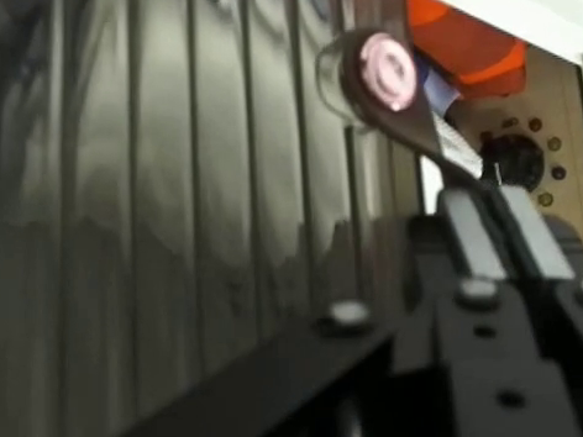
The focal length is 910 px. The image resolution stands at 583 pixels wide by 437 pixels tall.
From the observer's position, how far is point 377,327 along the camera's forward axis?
0.401 feet

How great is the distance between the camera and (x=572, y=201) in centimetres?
35.3

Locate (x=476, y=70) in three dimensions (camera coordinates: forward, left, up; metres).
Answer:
(0.352, -0.073, 0.058)

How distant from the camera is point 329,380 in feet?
0.361

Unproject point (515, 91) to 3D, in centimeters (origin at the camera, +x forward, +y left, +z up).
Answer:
(36.4, -9.1, 5.2)

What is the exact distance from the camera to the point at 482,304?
0.126m

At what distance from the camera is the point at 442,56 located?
0.344 meters

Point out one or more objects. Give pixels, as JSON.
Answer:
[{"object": "handle", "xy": [393, 100]}]

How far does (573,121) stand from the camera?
355 mm

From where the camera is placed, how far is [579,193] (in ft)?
1.155

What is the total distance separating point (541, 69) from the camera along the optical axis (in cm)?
36.3
